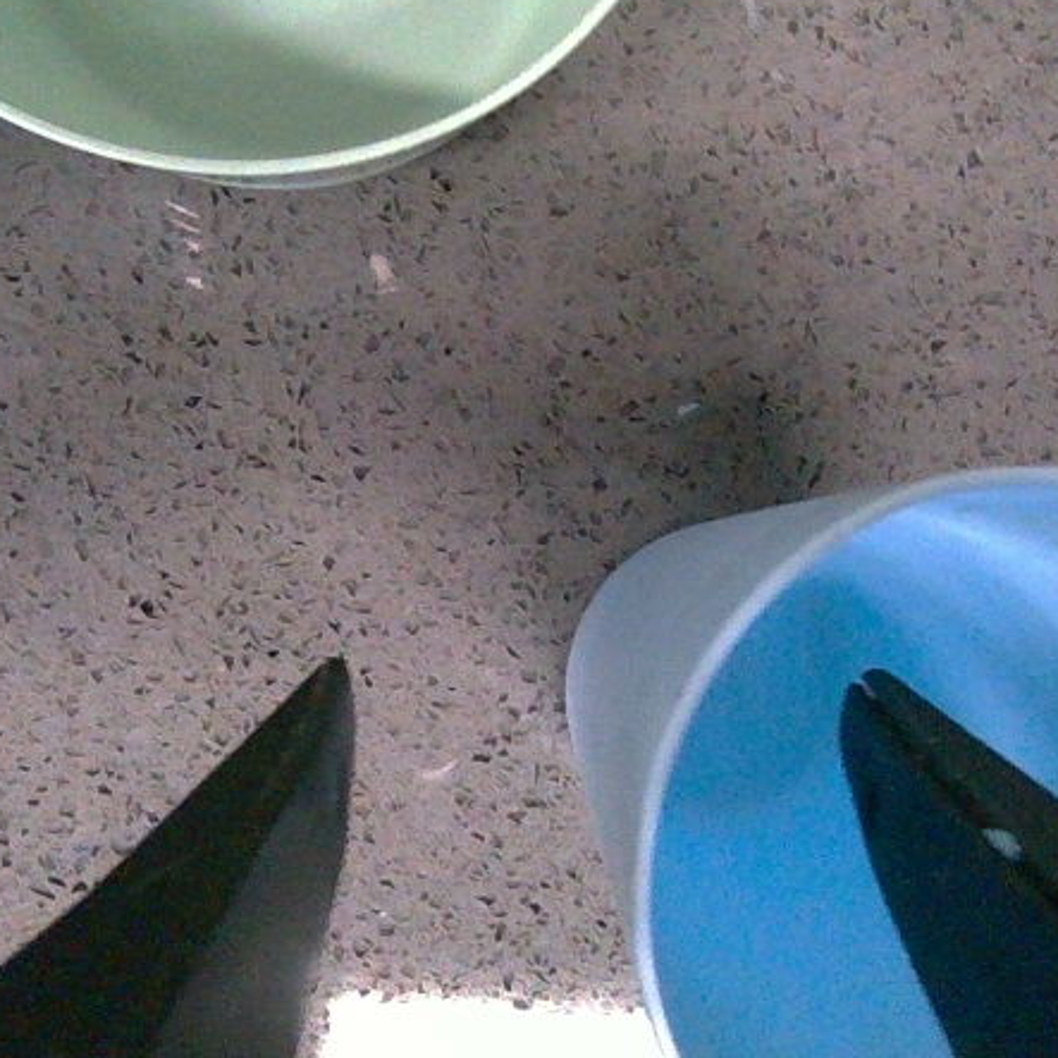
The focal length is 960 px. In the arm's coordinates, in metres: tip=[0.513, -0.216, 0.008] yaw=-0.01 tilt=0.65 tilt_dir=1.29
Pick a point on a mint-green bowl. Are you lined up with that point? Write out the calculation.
Mint-green bowl: at (223, 29)
Going straight down, the gripper lands at: (591, 699)
Offset right in the picture ≈ -0.047 m
Offset up in the picture ≈ 0.103 m
Picture right, in the arm's axes = (cos(yaw), sin(yaw)) = (cos(-0.01), sin(-0.01)) = (1.000, -0.010)
Picture up, in the arm's axes = (-sin(yaw), cos(yaw)) = (0.010, 1.000)
Move = offset right × picture right + offset up × picture up = -0.047 × (1.000, -0.010) + 0.103 × (0.010, 1.000) = (-0.046, 0.103) m
New position = tip + move = (0.513, -0.216) + (-0.046, 0.103) = (0.467, -0.113) m
Length of the move = √((-0.046)² + 0.103²) = 0.113 m
Lined up (within 0.02 m)? 0.113 ≥ 0.02, so no
